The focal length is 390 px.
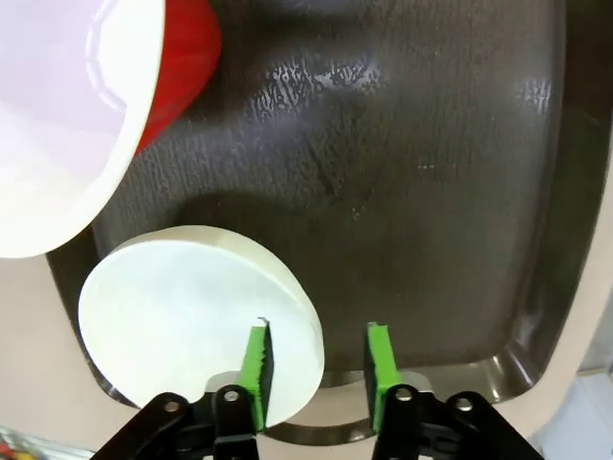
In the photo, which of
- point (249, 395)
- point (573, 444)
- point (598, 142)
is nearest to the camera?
point (249, 395)

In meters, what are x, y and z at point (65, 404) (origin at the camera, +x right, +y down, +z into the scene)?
(-0.203, 0.144, 0.260)

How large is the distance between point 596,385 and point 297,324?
6.551ft

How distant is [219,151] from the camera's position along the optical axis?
6.78 inches

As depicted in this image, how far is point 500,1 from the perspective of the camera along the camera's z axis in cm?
13.9

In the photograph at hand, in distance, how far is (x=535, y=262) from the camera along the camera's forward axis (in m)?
0.195

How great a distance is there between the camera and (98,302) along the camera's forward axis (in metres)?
0.147

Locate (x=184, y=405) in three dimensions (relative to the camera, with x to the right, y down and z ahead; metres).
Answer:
(-0.033, 0.047, 0.094)

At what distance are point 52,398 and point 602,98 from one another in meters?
0.426

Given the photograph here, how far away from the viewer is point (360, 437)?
213 millimetres

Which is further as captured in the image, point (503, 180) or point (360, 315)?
point (360, 315)

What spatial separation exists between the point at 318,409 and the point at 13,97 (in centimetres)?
23.4

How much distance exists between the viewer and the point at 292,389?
158 mm

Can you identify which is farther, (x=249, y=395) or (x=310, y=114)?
(x=310, y=114)

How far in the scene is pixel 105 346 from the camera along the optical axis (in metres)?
0.156

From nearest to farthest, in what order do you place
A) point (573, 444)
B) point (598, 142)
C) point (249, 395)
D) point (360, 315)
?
1. point (249, 395)
2. point (598, 142)
3. point (360, 315)
4. point (573, 444)

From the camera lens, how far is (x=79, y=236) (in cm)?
18.5

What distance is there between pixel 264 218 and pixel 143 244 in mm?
65

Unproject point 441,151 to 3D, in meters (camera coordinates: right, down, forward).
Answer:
(0.062, -0.037, 0.171)

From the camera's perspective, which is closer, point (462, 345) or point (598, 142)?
point (598, 142)

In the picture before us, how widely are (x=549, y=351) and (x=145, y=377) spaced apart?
0.226 m

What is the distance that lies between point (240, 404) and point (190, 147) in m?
0.119

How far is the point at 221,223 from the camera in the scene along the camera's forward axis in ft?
0.616
